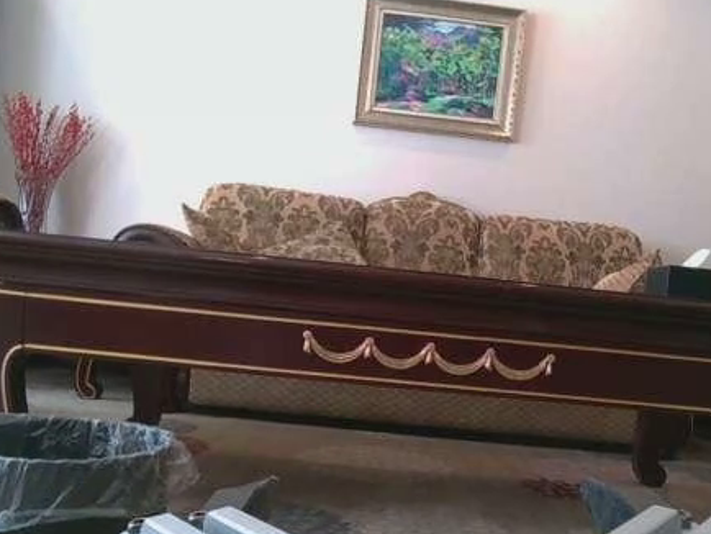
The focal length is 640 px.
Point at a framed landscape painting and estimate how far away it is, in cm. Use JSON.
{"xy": [438, 59], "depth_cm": 315.2}
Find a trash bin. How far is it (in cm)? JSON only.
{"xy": [35, 493], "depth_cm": 59.4}
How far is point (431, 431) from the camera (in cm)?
235.7
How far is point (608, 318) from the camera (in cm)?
114.5
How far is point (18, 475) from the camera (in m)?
0.593
